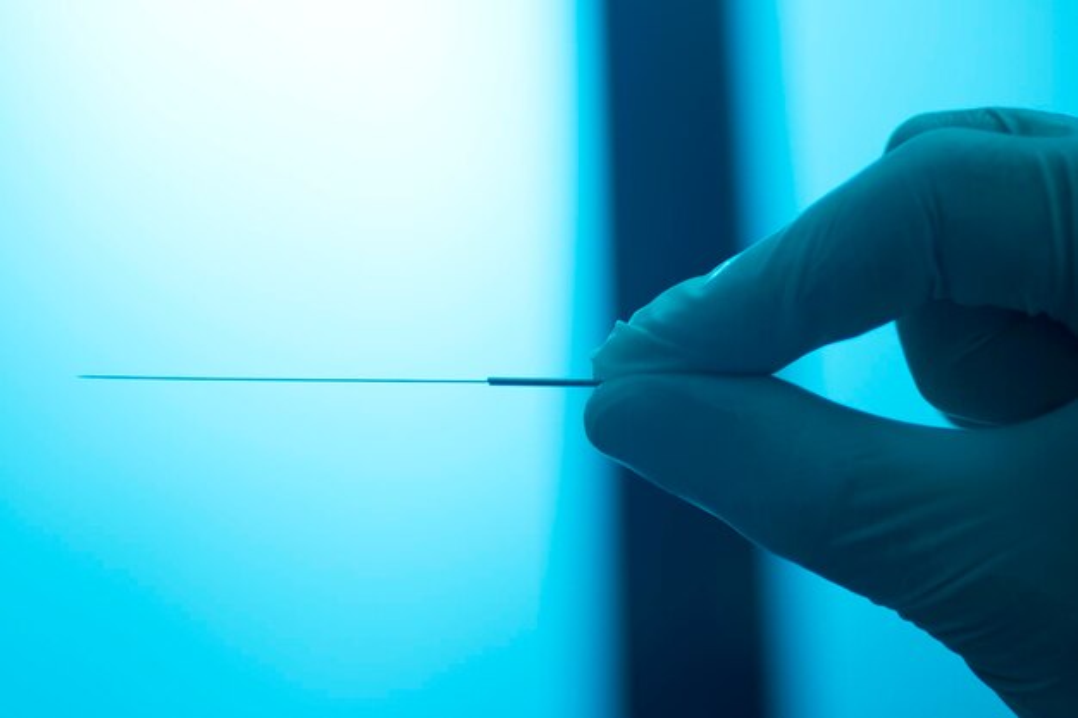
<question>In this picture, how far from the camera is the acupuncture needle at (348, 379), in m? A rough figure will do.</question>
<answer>The acupuncture needle at (348, 379) sits 0.11 metres from the camera.</answer>
